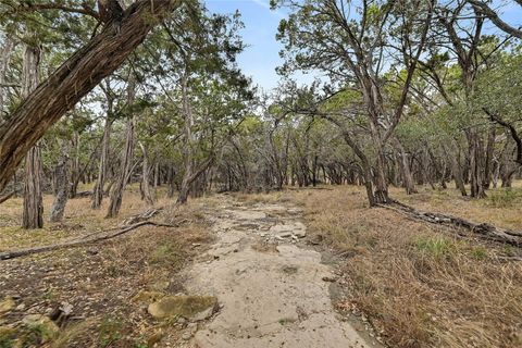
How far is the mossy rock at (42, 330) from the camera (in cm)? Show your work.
Edge pixels: (25, 328), (59, 328)
True span: about 32.4 cm
Span in the image = 59 - 25 = 34 px
Focal length: about 250 px
Distance = focal length * true span / span in the image = 250 * 32.4 / 34 = 238.2 cm
